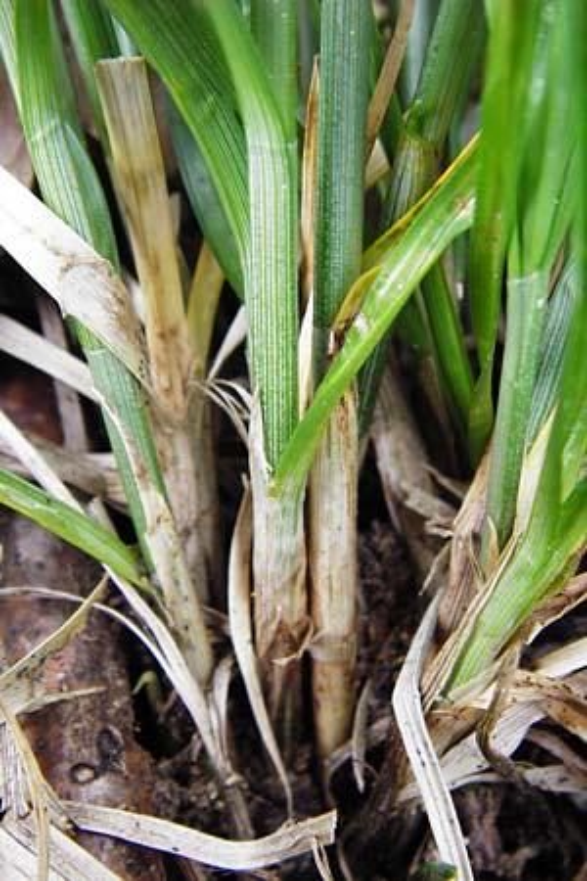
Q: Find the distance between the straw-colored leaf sheath at [161, 310] and the camera. Use millimetres. Roughly is fine.
A: 145 mm.
Q: How far off is the spot at pixel [34, 721] from whoever took this picture? Use millimetres. Roughly is fine.
A: 147 mm.
Q: Find the real distance, not the image one, between the spot at pixel [18, 754] and the straw-colored leaf sheath at [161, 310]. Use millimetres. Roughly is fine.
A: 42 mm.
Q: how far between the spot at pixel [34, 721] and the spot at pixel [574, 376]
Use millimetres. Roughly is fine.
A: 63 mm.
